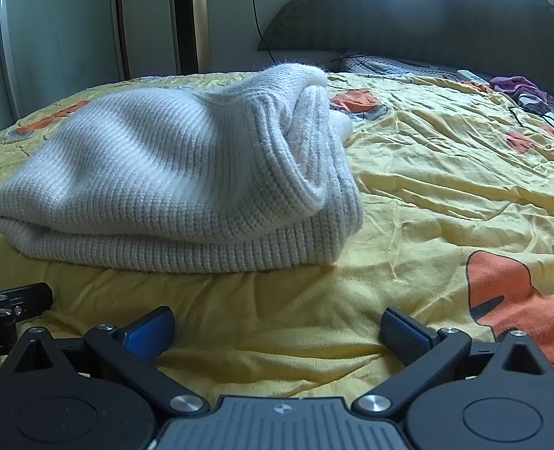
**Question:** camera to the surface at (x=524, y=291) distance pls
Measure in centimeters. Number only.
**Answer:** 14.5

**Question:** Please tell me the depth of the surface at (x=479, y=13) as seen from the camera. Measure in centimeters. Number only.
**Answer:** 109.3

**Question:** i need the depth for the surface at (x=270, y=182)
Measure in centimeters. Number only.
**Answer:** 13.7

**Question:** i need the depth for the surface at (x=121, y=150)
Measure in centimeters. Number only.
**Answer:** 19.2

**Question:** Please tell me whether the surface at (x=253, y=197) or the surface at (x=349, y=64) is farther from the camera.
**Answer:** surface at (x=349, y=64)

